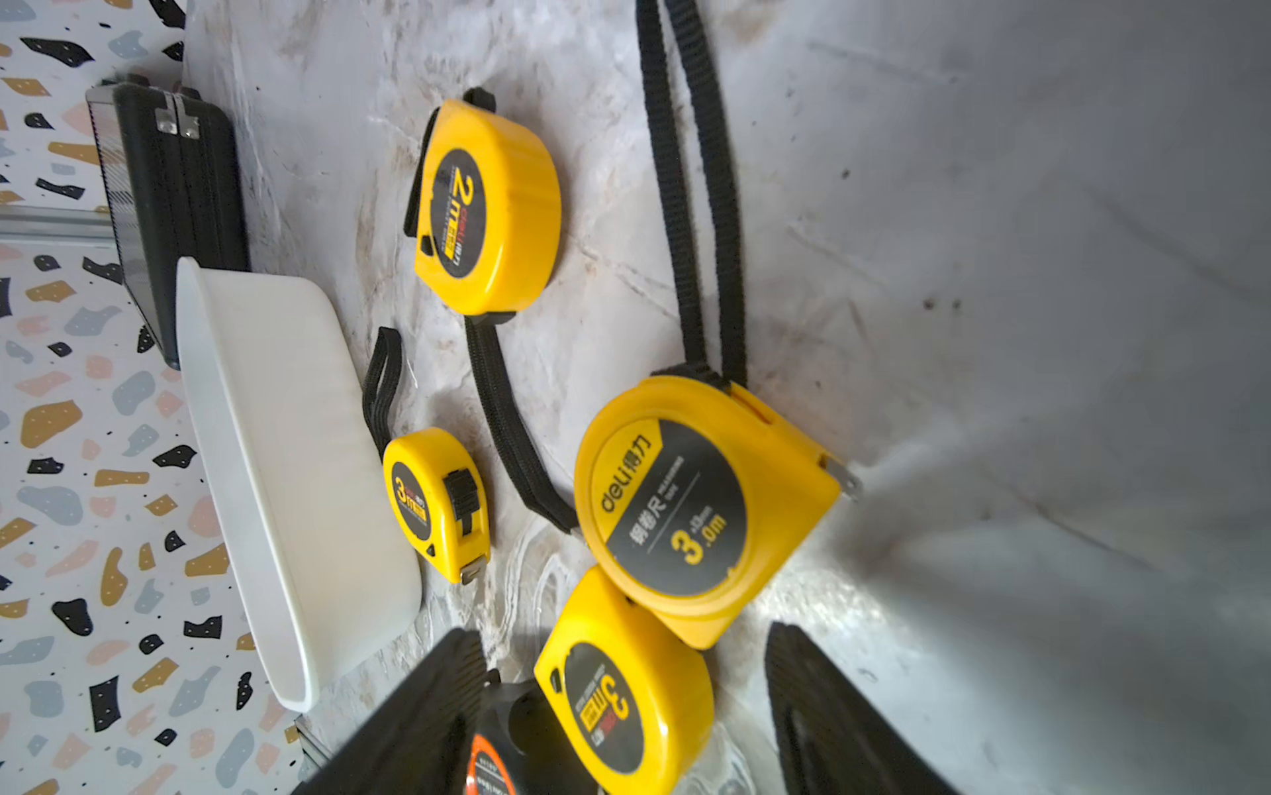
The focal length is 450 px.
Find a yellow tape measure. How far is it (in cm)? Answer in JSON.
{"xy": [434, 484], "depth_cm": 17.9}
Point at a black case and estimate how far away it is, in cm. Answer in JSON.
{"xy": [165, 136], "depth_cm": 33.5}
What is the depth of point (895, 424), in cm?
9.3
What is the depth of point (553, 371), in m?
0.161
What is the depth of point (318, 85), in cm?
24.9
